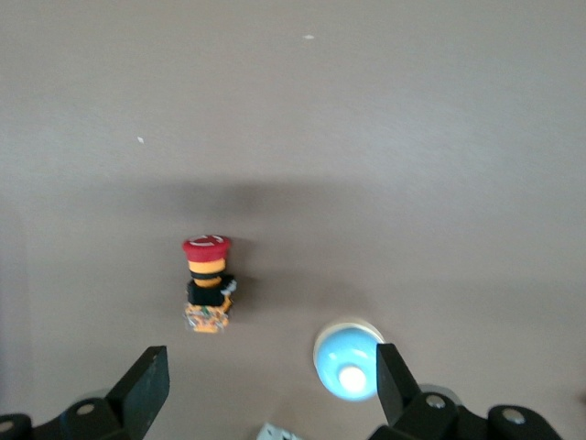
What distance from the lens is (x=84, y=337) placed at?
1.123 feet

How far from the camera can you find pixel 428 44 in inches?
10.65

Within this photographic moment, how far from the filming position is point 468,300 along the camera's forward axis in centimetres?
29.6

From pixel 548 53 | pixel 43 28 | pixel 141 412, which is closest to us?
pixel 141 412

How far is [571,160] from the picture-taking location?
0.271 metres

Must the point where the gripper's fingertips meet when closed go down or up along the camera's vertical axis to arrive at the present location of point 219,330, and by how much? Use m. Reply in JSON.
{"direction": "down", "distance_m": 0.041}

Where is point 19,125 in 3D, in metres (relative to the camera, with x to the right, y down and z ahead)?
(-0.250, -0.087, 0.318)

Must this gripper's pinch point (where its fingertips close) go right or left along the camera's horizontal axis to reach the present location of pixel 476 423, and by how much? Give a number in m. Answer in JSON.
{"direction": "right", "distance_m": 0.063}

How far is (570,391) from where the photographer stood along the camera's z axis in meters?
0.297

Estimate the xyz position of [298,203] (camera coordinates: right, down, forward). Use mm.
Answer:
(2, -15, 301)

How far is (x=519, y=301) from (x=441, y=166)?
0.130m

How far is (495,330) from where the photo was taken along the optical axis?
0.297 m

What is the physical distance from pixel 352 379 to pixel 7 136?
37.1cm

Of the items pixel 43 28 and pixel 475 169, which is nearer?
pixel 475 169

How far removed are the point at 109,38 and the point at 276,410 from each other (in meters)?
0.363

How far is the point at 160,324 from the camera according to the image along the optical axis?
1.086 feet

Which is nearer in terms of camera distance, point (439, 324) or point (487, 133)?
point (487, 133)

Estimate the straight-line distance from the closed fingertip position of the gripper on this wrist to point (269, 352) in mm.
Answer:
171

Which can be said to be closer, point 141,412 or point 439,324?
point 141,412

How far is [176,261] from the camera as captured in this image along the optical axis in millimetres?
320

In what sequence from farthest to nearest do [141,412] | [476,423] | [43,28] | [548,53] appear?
[43,28]
[548,53]
[141,412]
[476,423]

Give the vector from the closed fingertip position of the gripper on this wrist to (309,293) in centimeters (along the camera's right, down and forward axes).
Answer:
(2.3, 0.4, 14.7)

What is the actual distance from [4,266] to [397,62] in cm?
40.5

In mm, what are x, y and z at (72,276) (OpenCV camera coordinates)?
(-211, 52, 334)

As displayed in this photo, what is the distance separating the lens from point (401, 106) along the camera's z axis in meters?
0.279

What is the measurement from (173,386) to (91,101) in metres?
0.273

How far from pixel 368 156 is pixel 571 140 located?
0.504 ft
